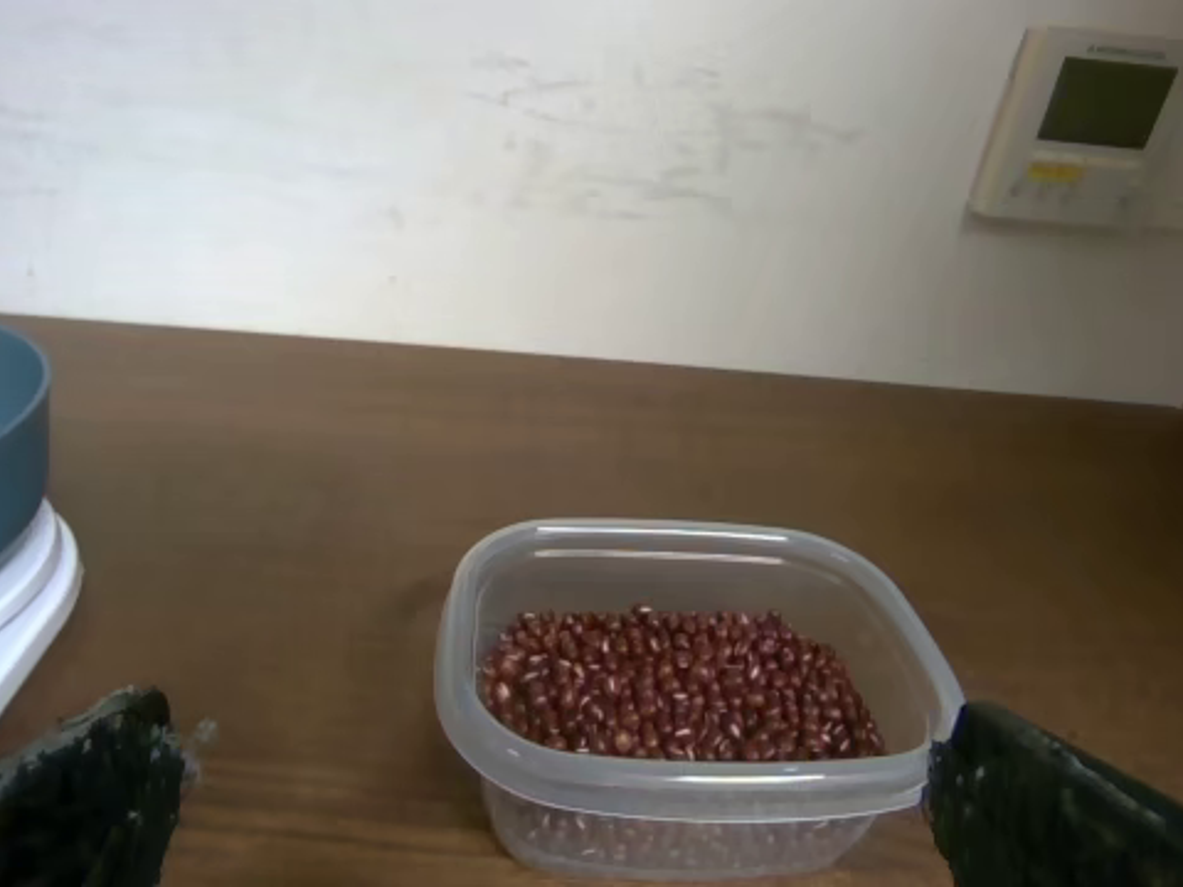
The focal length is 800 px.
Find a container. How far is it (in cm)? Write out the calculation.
Pixel: (605, 816)
Endpoints: (437, 699), (959, 699)
Span in the image = 959 - 437 = 522 px
Actual span: about 15.7 cm
Depth = focal length * actual span / span in the image = 800 * 15.7 / 522 = 24.1 cm
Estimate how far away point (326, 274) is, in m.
0.592
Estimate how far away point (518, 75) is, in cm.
53.1
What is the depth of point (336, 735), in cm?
29.7
